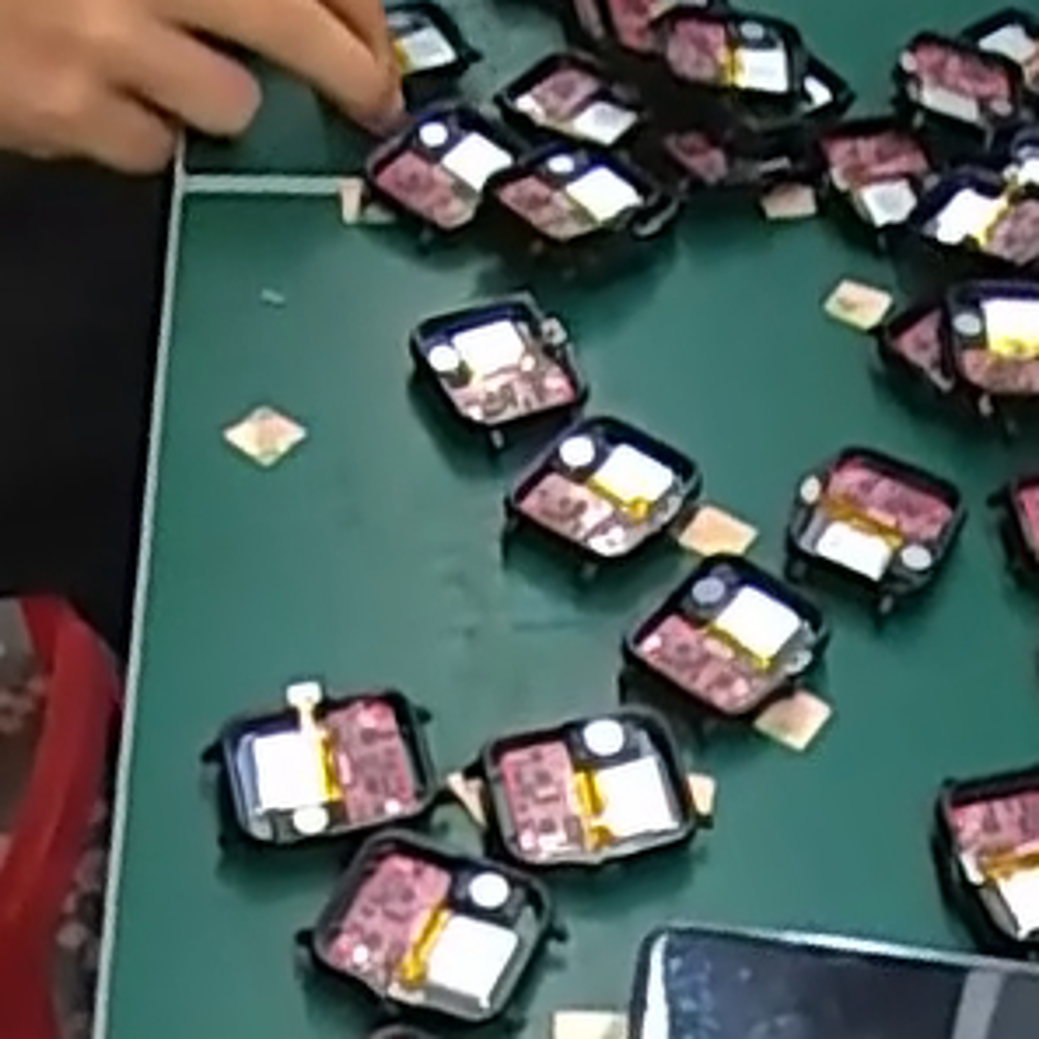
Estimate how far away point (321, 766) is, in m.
0.435
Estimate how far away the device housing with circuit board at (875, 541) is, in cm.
50.7
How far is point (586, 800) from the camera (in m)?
0.442
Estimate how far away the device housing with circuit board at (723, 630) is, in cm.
47.8
